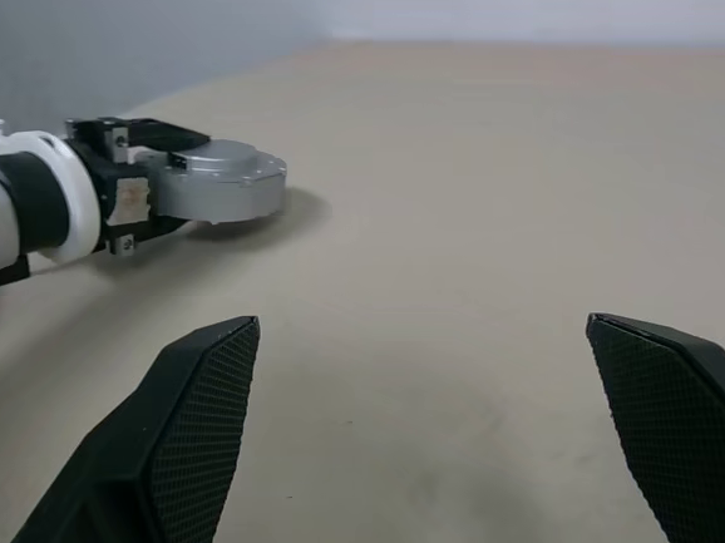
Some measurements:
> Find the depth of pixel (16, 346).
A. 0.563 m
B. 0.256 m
B. 0.256 m
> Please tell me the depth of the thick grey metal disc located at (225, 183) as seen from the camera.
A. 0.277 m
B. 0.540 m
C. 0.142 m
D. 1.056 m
A. 0.277 m
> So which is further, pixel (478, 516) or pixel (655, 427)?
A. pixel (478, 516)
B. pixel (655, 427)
A. pixel (478, 516)
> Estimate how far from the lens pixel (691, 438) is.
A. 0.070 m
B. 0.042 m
A. 0.070 m
